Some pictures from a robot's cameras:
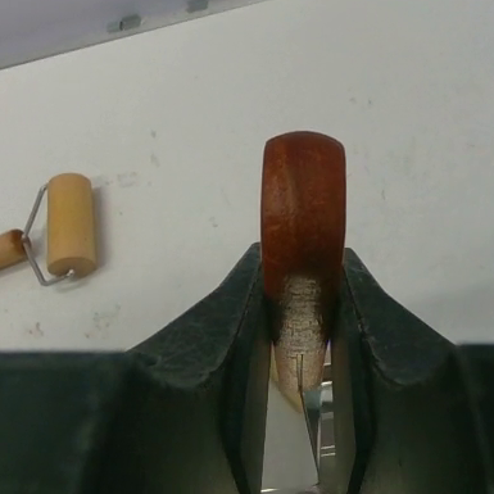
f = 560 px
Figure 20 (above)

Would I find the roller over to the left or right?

left

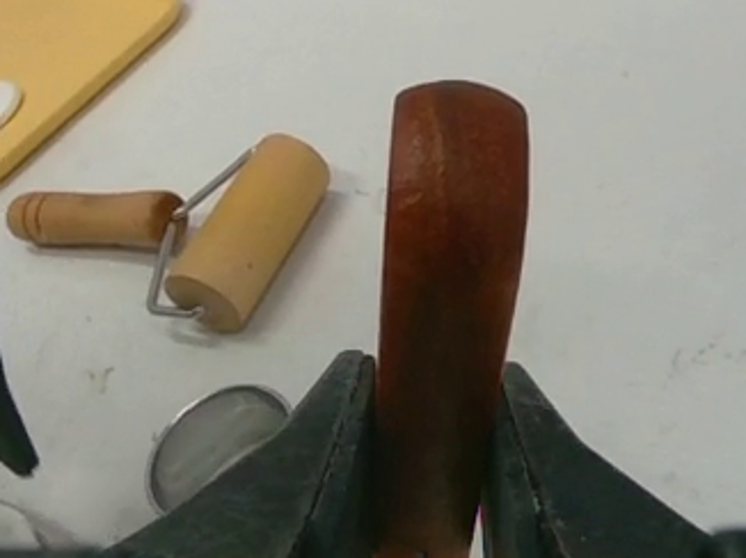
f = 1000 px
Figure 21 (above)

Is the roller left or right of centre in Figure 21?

left

